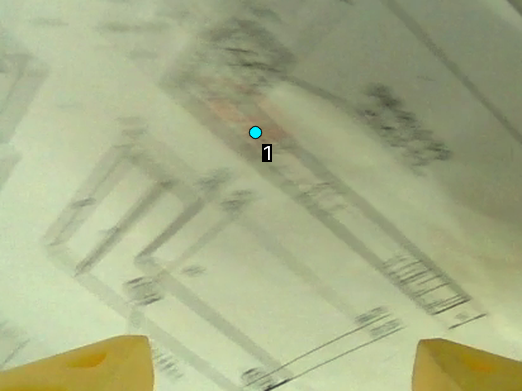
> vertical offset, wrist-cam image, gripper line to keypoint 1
3.8 centimeters up.
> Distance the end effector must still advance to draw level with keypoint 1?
Approximately 2.1 centimeters.
